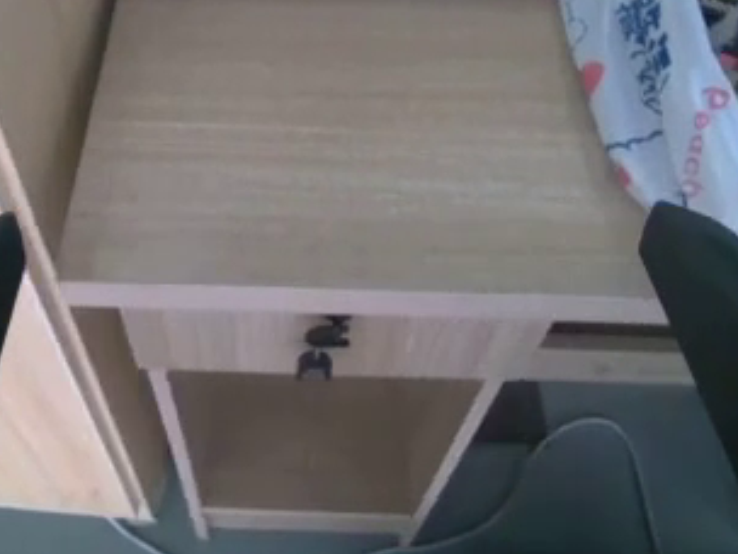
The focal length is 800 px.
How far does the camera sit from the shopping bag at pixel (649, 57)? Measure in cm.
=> 51.6 centimetres.
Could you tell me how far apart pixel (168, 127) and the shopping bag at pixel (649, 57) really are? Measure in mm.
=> 301 millimetres.
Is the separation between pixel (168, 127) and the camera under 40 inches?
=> Yes.
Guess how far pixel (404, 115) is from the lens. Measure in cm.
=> 54.8 centimetres.
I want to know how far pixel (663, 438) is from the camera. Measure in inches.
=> 46.9 inches.
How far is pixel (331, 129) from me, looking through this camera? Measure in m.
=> 0.532 metres.
